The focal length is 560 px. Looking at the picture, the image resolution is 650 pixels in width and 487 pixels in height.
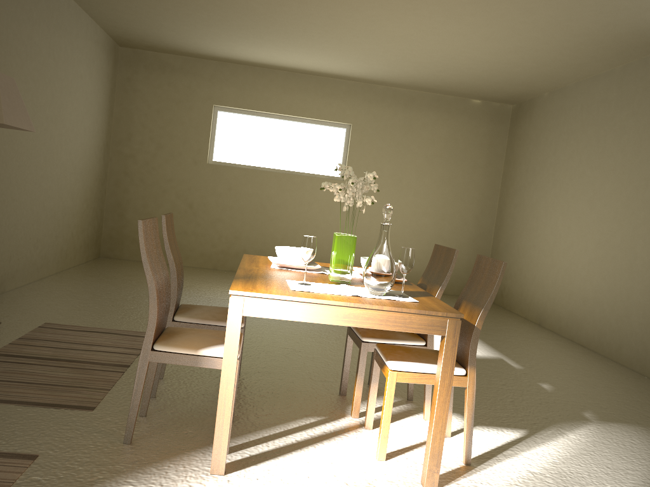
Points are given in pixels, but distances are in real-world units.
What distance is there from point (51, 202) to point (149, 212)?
2109mm

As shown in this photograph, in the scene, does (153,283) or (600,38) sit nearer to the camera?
(153,283)

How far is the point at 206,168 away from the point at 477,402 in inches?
221

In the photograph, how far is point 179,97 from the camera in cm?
803

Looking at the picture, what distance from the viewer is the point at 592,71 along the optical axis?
6260mm

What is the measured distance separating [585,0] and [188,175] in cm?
556

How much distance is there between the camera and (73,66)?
246 inches

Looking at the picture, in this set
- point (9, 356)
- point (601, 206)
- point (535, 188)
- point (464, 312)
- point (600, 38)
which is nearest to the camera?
point (464, 312)

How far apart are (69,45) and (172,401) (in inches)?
181

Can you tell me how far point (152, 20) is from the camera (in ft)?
21.0

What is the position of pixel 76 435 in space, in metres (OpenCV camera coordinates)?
(-1.13, 0.88, 2.56)

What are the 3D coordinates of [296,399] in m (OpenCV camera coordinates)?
(-0.17, 0.94, 3.38)

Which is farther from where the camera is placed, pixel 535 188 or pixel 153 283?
pixel 535 188

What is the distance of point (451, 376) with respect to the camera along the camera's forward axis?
2435 millimetres

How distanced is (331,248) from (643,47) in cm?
470

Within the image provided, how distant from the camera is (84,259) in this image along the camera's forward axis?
740 cm

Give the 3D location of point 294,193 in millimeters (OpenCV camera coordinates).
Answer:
(-455, -745, 8313)

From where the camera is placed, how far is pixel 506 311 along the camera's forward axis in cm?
781

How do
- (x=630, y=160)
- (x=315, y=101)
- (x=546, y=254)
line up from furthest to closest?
(x=315, y=101)
(x=546, y=254)
(x=630, y=160)

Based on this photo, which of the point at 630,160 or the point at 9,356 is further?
the point at 630,160

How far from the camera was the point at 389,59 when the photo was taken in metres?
6.80

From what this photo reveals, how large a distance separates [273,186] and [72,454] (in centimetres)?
615

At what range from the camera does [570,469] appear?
286cm
